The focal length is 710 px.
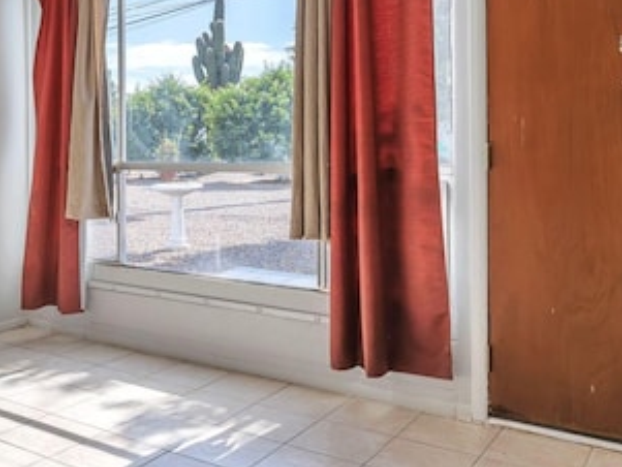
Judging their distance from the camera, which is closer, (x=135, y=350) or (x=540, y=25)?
(x=540, y=25)

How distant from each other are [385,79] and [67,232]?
2.02 meters

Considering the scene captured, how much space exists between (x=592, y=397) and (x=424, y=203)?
3.06 feet

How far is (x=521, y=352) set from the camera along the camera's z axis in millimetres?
3099

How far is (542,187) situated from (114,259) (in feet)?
7.64

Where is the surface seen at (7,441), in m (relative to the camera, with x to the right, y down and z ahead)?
(-1.17, 0.80, 2.66)

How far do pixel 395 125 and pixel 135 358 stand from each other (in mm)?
1866

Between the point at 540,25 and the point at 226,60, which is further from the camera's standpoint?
the point at 226,60

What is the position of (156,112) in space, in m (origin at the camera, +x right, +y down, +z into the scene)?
(-0.86, -0.67, 3.85)

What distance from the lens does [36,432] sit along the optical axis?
2.76 meters

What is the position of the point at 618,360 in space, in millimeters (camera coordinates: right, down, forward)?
(1105, 451, 2953)

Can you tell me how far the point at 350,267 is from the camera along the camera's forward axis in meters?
3.16

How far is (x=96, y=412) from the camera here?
3.01 meters

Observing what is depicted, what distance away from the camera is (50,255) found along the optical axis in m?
4.04

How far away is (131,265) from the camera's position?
4000 millimetres

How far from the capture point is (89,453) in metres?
2.61

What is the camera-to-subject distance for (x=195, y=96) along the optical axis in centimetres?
368

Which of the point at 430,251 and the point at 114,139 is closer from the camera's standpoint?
the point at 430,251

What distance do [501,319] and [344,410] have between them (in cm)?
75

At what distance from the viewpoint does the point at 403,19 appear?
2997mm

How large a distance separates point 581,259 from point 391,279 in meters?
0.72
